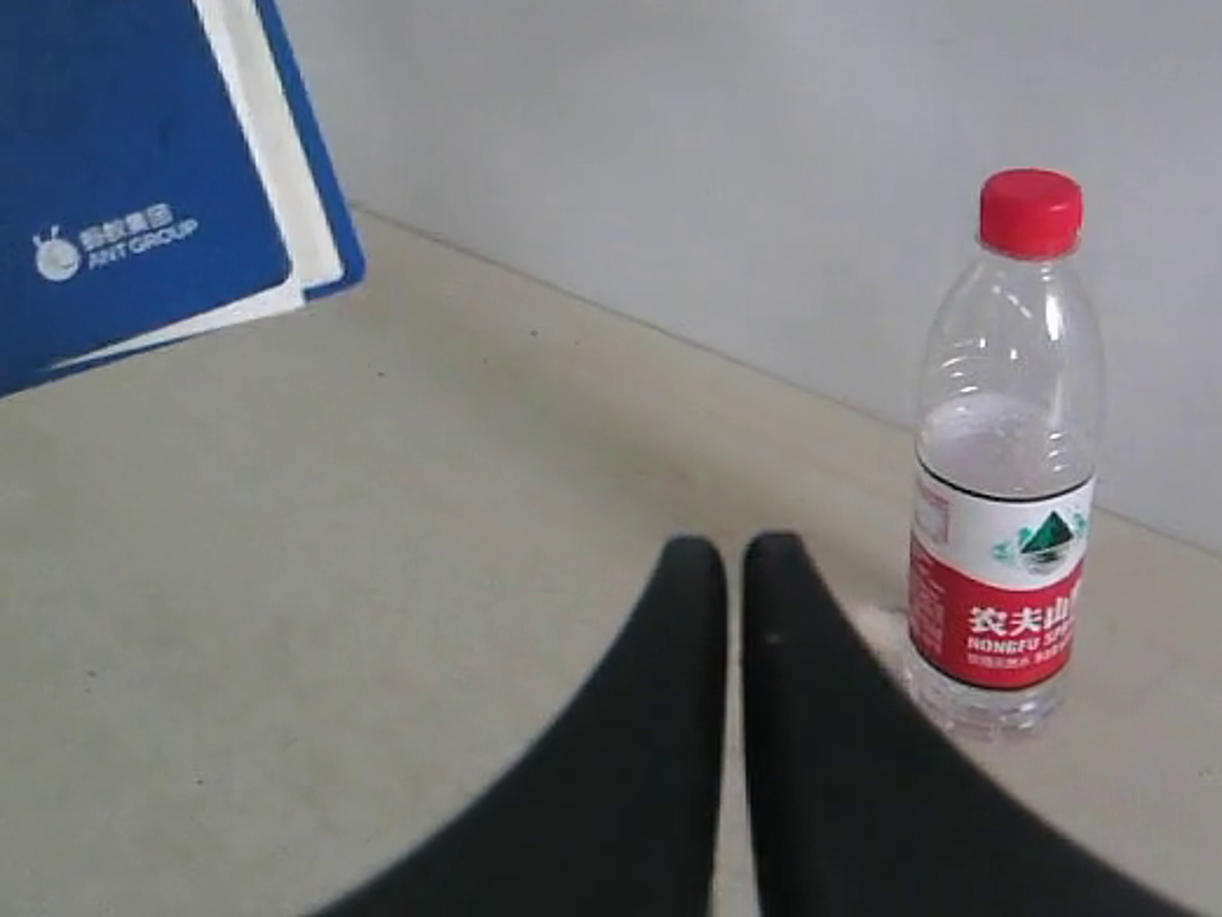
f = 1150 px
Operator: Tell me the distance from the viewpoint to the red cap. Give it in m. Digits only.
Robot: 0.373
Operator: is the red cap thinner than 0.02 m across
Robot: No.
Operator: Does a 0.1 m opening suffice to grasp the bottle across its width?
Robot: Yes.
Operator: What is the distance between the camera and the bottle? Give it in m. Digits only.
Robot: 0.399
